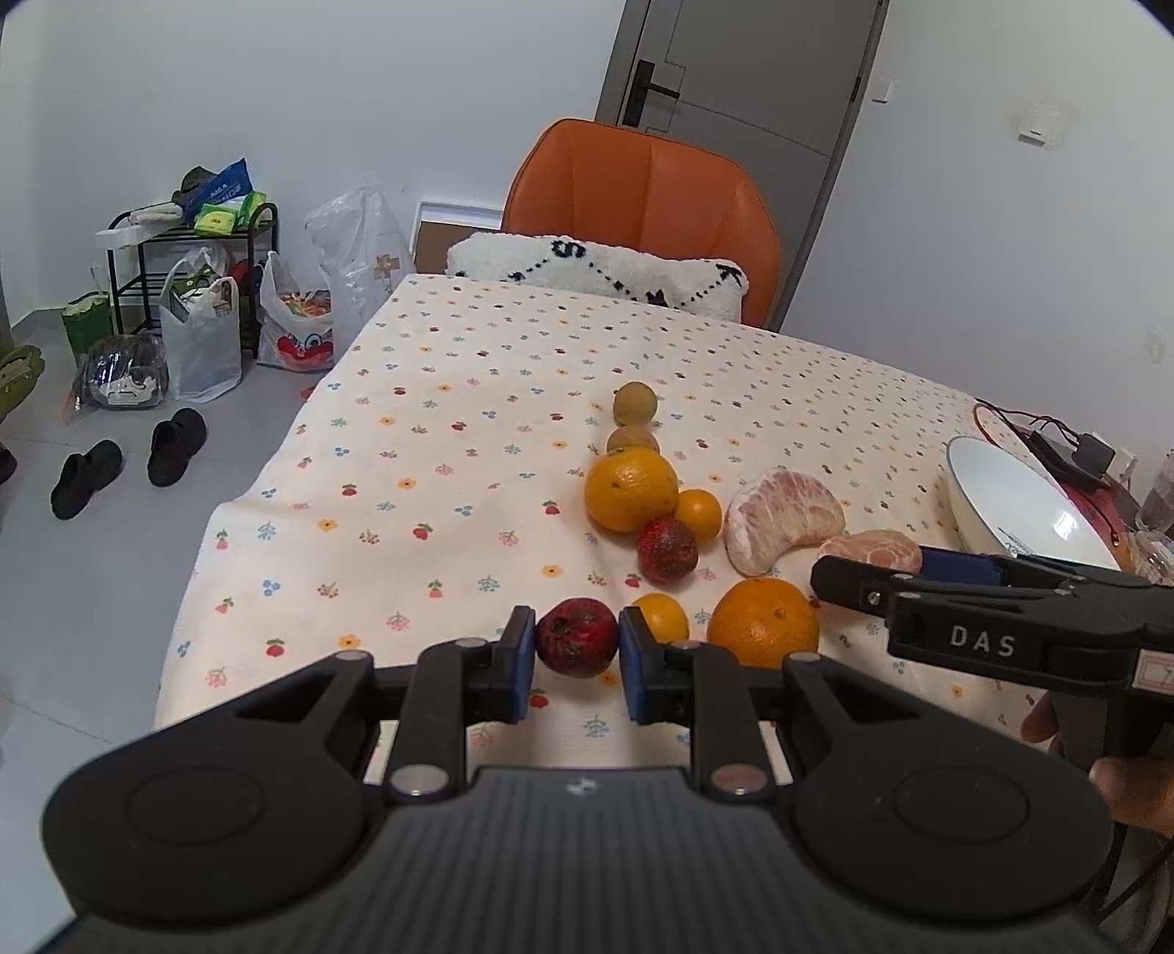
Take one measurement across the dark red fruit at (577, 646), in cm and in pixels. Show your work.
True span ≈ 2.2 cm
Opposite edges: (577, 597), (577, 678)
Span in pixels = 678 - 597 = 81 px
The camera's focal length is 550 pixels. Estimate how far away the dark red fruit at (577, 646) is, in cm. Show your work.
Distance from the camera = focal length · true span / span in pixels = 550 · 2.2 / 81 = 14.9 cm
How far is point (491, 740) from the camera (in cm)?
15.4
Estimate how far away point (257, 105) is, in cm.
122.2
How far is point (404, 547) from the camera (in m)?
0.200
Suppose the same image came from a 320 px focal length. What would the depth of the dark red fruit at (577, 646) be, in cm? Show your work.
Distance from the camera = focal length · true span / span in pixels = 320 · 2.2 / 81 = 8.7 cm
